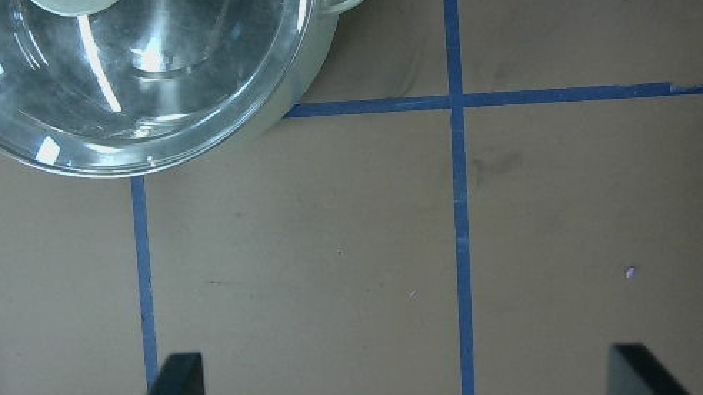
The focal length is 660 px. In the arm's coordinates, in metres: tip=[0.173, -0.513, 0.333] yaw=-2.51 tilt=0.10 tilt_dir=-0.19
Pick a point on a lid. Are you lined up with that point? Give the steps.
Lid: pixel (177, 17)
Going straight down, the gripper lands at: (401, 186)
Gap right in the image ≈ -0.144 m
Gap up in the image ≈ 0.120 m
Image right, in the arm's axes = (cos(yaw), sin(yaw)) = (cos(-2.51), sin(-2.51)) = (-0.807, -0.590)
Image up, in the arm's axes = (-sin(yaw), cos(yaw)) = (0.590, -0.807)
Move = gap right · image right + gap up · image up = -0.144 · (-0.807, -0.590) + 0.120 · (0.590, -0.807) = (0.187, -0.012) m
Target = tip + move = (0.173, -0.513) + (0.187, -0.012) = (0.360, -0.525) m
Distance to move = √(0.187² + (-0.012)²) = 0.187 m
Lined up (within 0.02 m)? 0.187 ≥ 0.02, so no
